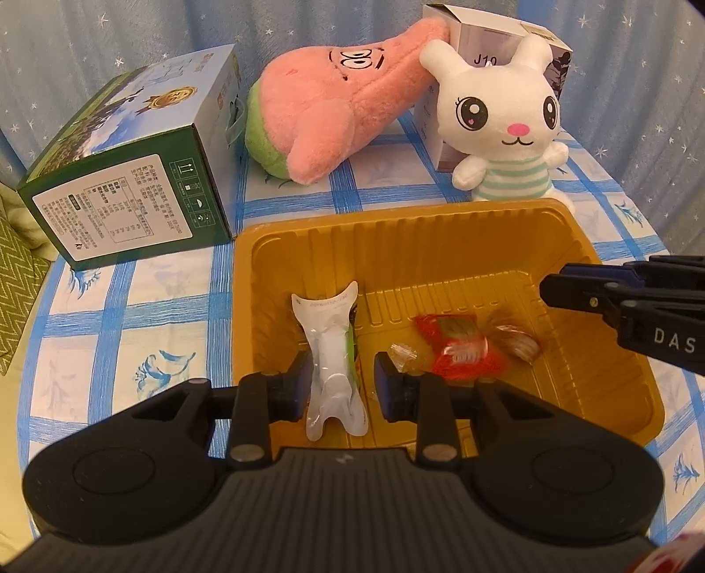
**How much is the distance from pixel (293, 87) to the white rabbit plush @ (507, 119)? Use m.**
0.195m.

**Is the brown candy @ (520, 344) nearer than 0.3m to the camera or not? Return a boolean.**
True

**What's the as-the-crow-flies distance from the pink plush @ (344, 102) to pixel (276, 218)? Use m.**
0.132m.

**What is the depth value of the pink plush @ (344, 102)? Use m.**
0.274m.

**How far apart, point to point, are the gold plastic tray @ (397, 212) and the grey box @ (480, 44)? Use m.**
0.193m.

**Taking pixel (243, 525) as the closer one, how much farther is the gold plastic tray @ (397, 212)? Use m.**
0.186m.

